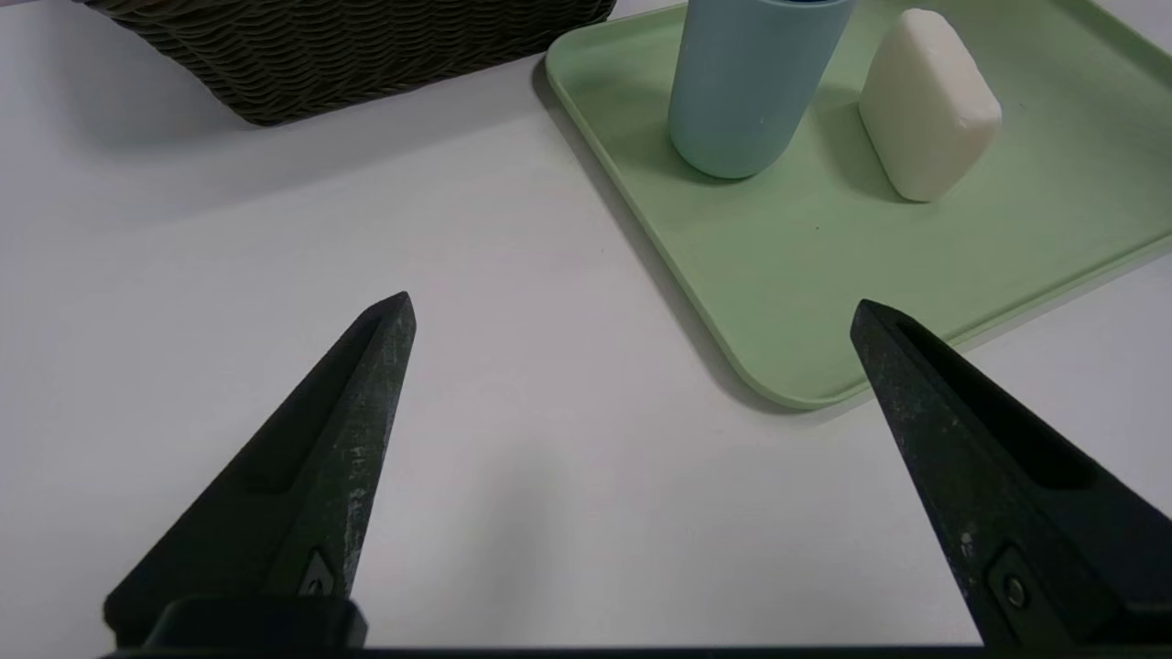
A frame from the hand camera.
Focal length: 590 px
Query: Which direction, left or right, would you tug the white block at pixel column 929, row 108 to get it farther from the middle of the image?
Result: right
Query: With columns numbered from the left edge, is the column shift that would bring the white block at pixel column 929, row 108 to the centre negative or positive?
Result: negative
